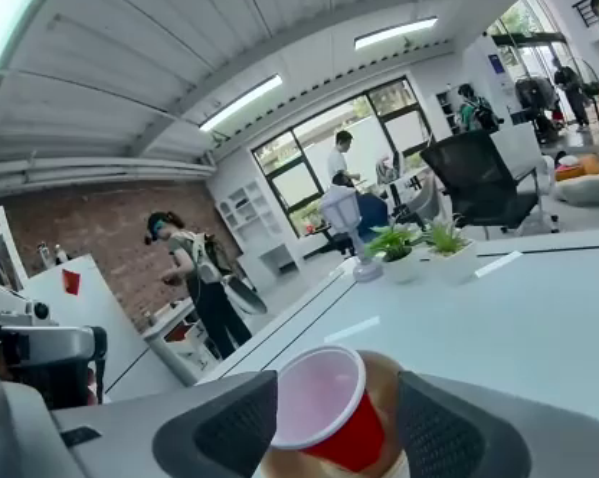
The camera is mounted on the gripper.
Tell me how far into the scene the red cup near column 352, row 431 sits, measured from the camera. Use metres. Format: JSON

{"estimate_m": 0.08}

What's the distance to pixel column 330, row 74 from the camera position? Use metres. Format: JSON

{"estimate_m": 3.48}

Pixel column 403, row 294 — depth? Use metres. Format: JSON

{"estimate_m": 0.29}

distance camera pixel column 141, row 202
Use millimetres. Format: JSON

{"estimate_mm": 2810}

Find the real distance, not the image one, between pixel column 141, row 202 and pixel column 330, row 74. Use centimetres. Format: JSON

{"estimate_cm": 366}

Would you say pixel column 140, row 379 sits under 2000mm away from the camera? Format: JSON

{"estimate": true}

